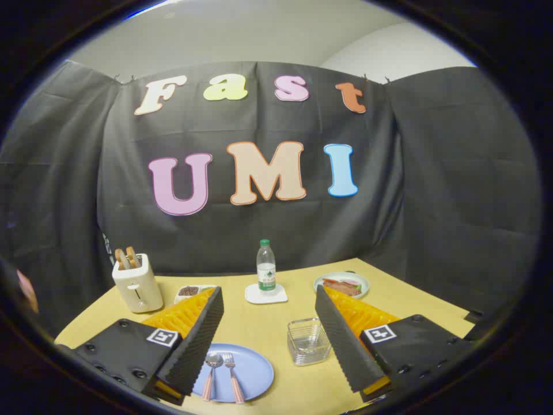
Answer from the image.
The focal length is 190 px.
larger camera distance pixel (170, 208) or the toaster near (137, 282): Pixel (170, 208)
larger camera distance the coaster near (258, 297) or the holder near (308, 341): The coaster
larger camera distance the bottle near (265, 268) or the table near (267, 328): The bottle
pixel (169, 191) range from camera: 74.4 centimetres
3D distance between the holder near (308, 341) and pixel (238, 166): 76.1 centimetres
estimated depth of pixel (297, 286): 62.1 centimetres
